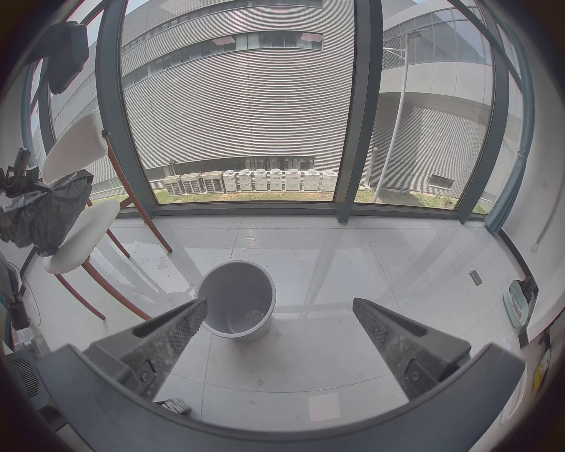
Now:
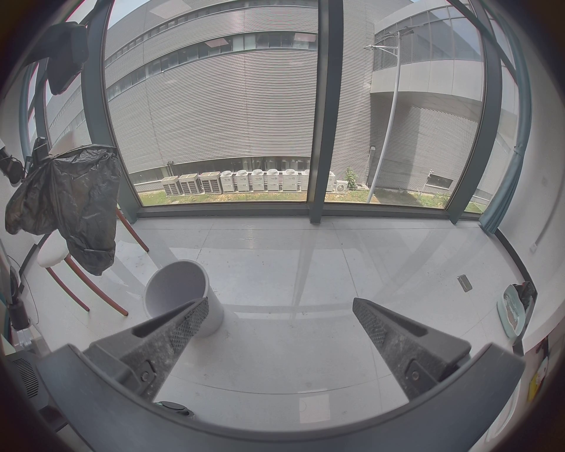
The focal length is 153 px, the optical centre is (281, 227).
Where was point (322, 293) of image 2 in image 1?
[335, 291]
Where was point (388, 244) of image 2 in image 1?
[393, 241]
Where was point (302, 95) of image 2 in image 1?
[307, 95]
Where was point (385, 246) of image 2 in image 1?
[390, 243]
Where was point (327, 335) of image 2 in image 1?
[343, 332]
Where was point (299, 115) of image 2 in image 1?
[304, 114]
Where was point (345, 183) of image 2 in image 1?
hidden
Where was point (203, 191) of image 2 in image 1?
[205, 190]
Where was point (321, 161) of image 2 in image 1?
hidden
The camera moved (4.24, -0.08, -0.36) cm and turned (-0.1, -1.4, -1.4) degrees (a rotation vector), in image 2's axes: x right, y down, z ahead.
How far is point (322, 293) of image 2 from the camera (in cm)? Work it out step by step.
In image 1: (335, 291)
Lens distortion: too large to triangulate
Estimated depth: about 39.5 cm
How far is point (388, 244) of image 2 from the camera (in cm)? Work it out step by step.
In image 1: (393, 241)
Lens distortion: too large to triangulate
Estimated depth: about 52.7 cm
